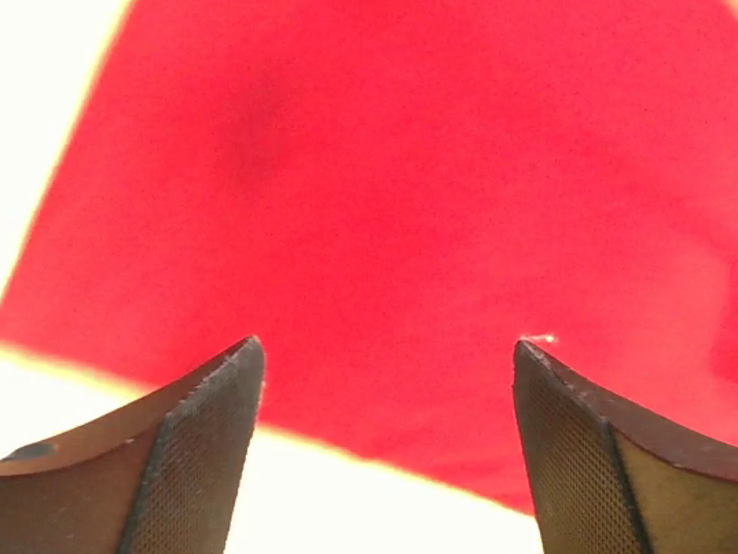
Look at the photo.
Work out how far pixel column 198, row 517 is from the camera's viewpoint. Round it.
~0.10 metres.

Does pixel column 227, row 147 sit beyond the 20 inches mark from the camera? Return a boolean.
False

